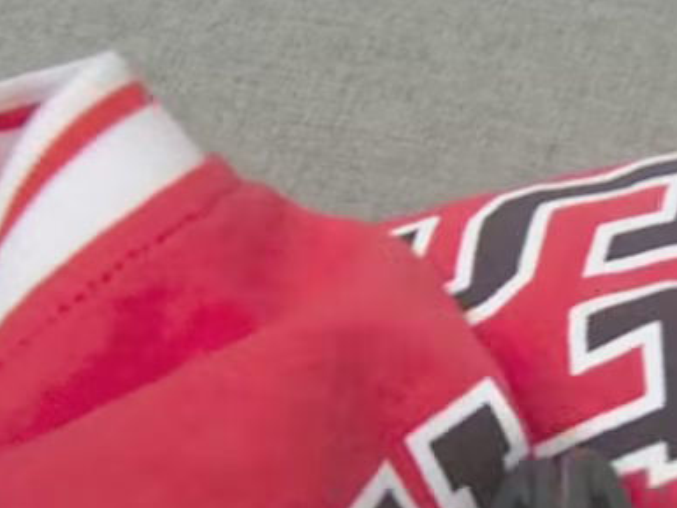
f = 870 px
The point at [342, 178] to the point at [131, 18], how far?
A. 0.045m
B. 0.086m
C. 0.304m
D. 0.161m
B. 0.086m
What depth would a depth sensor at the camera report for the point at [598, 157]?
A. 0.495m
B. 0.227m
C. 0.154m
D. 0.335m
C. 0.154m
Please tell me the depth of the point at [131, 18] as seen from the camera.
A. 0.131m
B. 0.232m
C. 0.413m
B. 0.232m
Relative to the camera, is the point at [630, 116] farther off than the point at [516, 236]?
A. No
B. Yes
B. Yes
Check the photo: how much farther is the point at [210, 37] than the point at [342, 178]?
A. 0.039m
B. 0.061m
A. 0.039m
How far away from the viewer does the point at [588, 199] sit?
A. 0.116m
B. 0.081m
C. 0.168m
A. 0.116m
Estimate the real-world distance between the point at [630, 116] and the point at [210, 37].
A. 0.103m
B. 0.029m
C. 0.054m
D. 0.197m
A. 0.103m
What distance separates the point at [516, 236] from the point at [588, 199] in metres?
0.011m
